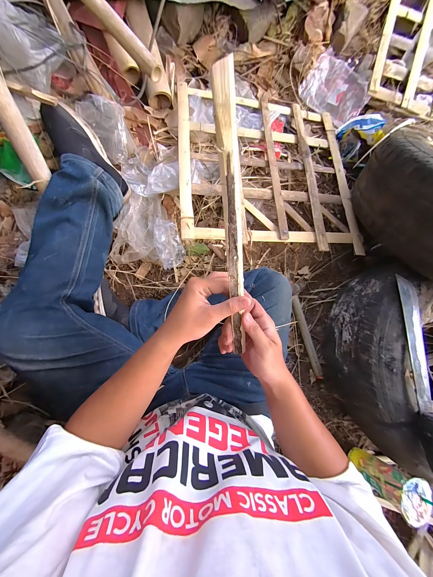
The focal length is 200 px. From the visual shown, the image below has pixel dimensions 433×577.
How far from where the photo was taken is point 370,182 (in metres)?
0.515

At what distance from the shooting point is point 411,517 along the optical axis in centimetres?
45.5

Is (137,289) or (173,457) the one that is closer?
(173,457)

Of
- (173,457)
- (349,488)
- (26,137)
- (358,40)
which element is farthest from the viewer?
(358,40)

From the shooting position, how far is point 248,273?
19.95 inches

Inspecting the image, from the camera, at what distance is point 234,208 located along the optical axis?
222 millimetres

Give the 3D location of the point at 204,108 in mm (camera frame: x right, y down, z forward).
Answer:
(-40, -580, 645)

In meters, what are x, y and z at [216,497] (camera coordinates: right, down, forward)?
(0.000, 0.220, 0.212)

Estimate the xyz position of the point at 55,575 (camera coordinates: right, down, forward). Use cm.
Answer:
(-12.1, 21.7, 15.1)

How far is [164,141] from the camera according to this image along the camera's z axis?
0.625 metres

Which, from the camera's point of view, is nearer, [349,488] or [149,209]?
[349,488]

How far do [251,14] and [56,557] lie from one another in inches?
47.64

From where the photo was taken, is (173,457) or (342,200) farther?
(342,200)

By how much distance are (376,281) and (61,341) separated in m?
0.714

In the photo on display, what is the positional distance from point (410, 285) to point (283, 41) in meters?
0.895

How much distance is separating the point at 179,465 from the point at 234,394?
22.6 centimetres

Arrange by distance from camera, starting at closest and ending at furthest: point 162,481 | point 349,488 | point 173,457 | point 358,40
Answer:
point 162,481, point 173,457, point 349,488, point 358,40

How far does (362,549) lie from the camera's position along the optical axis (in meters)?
0.197

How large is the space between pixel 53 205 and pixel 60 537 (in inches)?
21.70

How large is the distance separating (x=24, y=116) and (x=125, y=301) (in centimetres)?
51.7

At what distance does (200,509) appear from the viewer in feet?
0.675

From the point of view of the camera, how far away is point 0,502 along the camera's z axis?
0.639 ft

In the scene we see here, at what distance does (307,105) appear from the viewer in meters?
0.711
